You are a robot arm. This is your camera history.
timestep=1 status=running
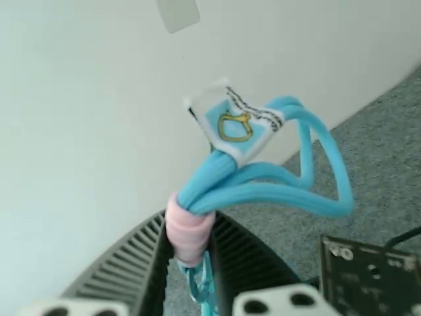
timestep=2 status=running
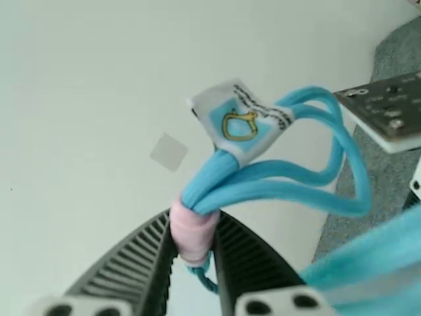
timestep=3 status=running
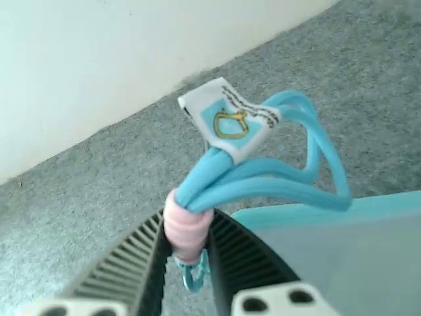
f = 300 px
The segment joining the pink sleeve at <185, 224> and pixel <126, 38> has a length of 351 mm.
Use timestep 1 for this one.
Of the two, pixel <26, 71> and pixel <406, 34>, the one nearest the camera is pixel <26, 71>.
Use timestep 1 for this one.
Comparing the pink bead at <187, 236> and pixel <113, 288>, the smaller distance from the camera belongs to pixel <113, 288>.
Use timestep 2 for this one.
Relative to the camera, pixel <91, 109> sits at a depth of 557 mm.
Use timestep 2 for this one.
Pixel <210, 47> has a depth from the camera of 610 mm.
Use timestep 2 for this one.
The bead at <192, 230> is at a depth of 104 mm.
